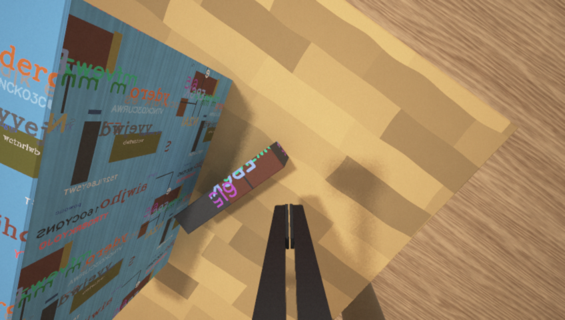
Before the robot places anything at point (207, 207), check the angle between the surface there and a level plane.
About 0 degrees.
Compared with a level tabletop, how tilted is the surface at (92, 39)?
About 90 degrees.
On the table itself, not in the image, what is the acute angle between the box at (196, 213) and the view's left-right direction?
About 36 degrees.
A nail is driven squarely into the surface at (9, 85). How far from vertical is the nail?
About 0 degrees.
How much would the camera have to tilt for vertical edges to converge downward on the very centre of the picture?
About 12 degrees.
